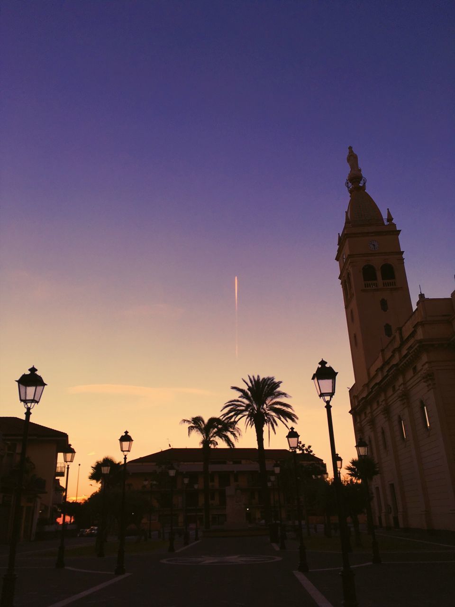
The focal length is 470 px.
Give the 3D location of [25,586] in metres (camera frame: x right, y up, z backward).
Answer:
(-5.68, -7.97, -13.32)

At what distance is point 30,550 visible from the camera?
3084 cm

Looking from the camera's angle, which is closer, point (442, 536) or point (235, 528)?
point (442, 536)

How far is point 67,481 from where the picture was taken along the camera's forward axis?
72.0ft

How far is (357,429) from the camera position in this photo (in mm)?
50906

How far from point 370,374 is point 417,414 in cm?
1481

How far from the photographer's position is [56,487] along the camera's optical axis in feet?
221

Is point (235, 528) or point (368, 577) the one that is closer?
point (368, 577)

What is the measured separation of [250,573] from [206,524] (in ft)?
110

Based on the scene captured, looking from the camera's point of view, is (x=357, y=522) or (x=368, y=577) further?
(x=357, y=522)

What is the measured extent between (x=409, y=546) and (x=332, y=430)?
58.7 ft

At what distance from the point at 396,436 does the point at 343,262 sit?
24.8 m

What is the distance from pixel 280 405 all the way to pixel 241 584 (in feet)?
94.0

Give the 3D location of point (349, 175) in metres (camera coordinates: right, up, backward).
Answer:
(15.99, 16.80, -62.03)

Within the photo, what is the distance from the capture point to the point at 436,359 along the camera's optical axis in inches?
1139

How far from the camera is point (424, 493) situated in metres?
31.0

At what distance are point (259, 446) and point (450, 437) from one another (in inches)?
642

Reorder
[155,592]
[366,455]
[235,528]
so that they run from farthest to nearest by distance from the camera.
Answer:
[235,528] → [366,455] → [155,592]

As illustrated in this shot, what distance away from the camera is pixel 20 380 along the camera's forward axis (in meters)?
10.3

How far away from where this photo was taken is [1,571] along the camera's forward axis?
17.7 m

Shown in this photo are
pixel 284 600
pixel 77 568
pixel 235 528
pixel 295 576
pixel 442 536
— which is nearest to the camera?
pixel 284 600

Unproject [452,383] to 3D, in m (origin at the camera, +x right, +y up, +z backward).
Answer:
(13.45, -4.78, -28.31)

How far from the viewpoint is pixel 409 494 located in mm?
35438
